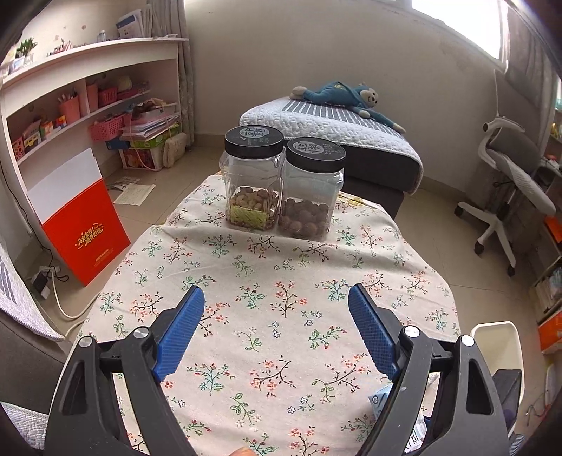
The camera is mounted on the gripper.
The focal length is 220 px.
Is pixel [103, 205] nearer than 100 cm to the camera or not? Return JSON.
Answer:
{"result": true}
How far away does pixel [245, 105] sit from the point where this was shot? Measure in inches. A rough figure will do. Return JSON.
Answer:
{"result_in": 42}
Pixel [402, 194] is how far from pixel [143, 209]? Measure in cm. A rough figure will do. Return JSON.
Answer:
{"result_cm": 99}
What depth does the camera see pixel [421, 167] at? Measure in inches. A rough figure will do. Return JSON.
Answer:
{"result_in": 20}
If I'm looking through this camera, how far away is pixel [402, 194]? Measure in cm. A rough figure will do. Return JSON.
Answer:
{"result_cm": 59}
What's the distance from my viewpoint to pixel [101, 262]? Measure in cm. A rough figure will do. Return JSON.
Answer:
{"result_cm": 56}
